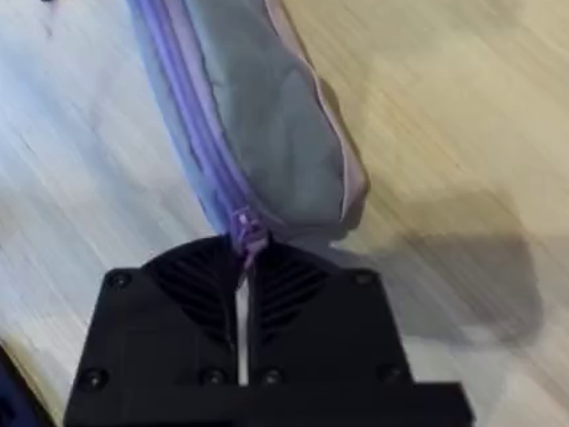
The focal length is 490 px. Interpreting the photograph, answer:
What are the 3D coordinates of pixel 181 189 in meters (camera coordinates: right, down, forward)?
(-0.061, -0.014, 0.283)

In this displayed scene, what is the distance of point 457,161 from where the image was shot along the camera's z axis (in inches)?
9.85

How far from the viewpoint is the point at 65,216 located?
30.0cm

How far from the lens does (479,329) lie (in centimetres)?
25.1

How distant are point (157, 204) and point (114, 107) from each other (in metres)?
0.066

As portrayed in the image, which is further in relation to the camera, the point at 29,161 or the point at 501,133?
the point at 29,161

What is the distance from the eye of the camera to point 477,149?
248 mm

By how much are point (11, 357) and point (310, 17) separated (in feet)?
0.941

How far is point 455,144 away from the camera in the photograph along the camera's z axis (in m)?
0.250

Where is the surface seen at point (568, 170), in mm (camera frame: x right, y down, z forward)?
(131, -20, 240)

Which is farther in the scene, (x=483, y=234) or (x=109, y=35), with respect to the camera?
(x=109, y=35)

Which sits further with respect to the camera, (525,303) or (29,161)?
(29,161)

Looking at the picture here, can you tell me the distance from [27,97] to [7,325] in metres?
0.153

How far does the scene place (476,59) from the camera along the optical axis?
246 millimetres

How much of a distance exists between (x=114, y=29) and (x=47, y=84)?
59 millimetres

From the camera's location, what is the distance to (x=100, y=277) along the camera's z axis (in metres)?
0.296

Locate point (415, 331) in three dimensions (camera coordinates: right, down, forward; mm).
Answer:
(66, 60, 257)

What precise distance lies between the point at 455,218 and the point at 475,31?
3.63 inches

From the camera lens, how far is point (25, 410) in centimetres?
30.1

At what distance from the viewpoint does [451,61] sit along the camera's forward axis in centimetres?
24.9

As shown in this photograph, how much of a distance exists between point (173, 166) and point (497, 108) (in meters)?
0.174
